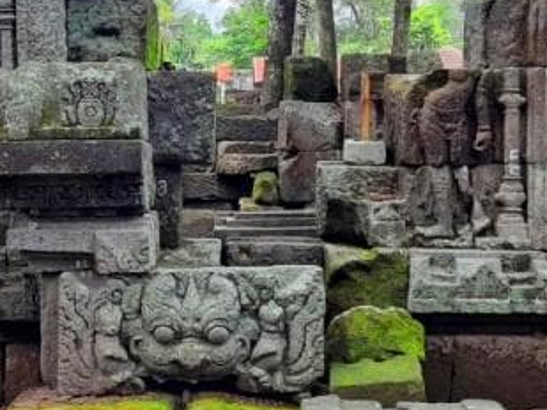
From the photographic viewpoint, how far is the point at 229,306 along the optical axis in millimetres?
5355

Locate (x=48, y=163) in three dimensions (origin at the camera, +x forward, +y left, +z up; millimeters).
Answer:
(5033, 1035, 192)

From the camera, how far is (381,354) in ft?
18.6

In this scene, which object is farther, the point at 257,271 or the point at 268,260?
the point at 268,260

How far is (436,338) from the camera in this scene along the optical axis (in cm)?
612

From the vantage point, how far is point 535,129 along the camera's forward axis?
252 inches

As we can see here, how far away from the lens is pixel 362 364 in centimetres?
554

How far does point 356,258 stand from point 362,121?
558 cm

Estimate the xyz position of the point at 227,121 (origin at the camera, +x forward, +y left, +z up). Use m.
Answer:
(15.63, 0.66, 1.19)

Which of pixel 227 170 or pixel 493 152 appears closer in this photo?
pixel 493 152

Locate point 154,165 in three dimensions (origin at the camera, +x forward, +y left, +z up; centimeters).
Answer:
(600, 65, 22)

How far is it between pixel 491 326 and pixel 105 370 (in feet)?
7.21

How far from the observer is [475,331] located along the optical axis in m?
6.19

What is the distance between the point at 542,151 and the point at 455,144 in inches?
19.3

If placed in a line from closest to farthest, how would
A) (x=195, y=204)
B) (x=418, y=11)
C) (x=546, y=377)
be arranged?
(x=546, y=377)
(x=195, y=204)
(x=418, y=11)

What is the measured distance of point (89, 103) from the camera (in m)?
5.19

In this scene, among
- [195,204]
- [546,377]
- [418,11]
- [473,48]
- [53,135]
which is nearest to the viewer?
[53,135]

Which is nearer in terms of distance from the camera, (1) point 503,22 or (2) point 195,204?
(1) point 503,22

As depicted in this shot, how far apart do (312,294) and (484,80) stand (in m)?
1.90

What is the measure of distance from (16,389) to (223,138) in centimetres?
976

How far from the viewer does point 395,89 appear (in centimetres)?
692

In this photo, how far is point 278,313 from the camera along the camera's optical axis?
539 centimetres

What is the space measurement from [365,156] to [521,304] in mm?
1695
